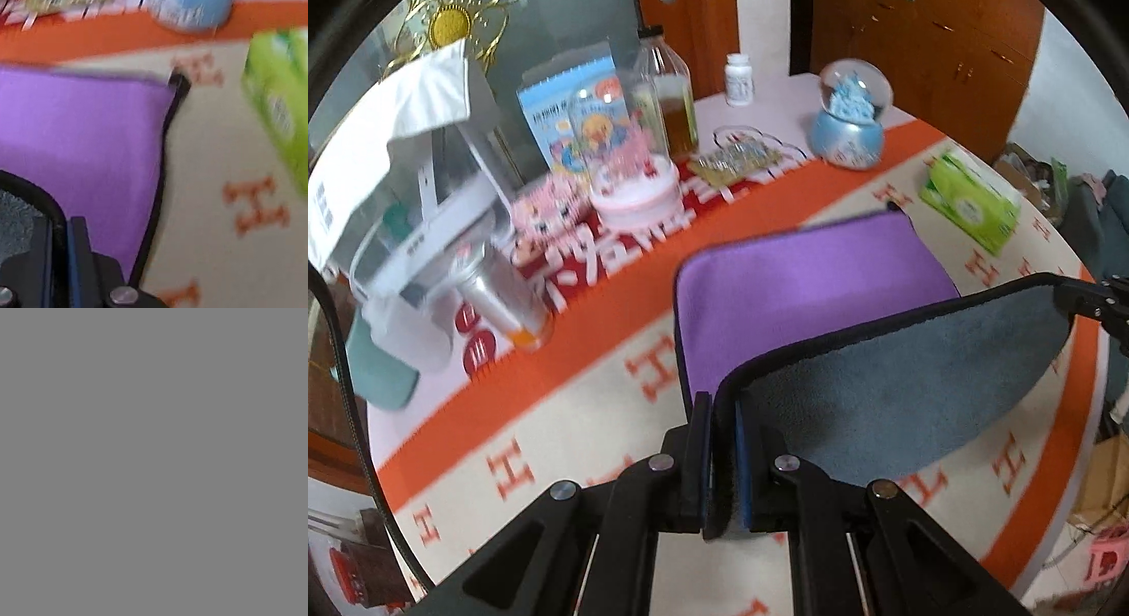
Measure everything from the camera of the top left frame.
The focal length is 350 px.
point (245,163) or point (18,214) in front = Point (18,214)
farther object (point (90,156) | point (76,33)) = Point (76,33)
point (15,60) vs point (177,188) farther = Point (15,60)
